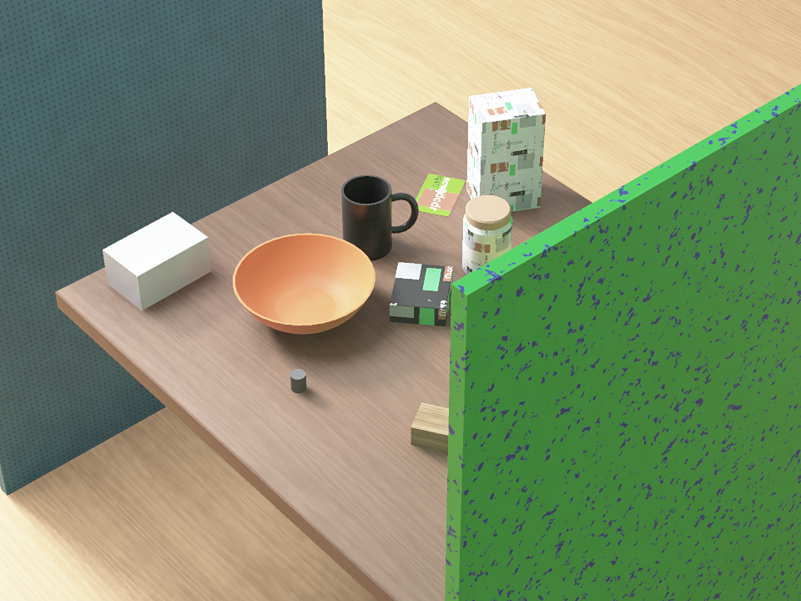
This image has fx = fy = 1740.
Tell me the distance from the viewpoint to the jar located at (486,231). (in m)

Approximately 2.22 m

which is deeper the surface at (459,181) or the cap located at (298,381)

The surface at (459,181)

Depth estimate for the surface at (516,55), please. (in m)

Approximately 3.80 m

Next, the distance between the cap located at (298,381) and the box located at (421,294). (in m)

Approximately 0.21 m

Is the card located at (439,194) out past 4 m from the camera? (Y/N)

N

What is the distance between the jar located at (486,231) and the card located at (439,194), measured point to point, in m?

Approximately 0.21 m

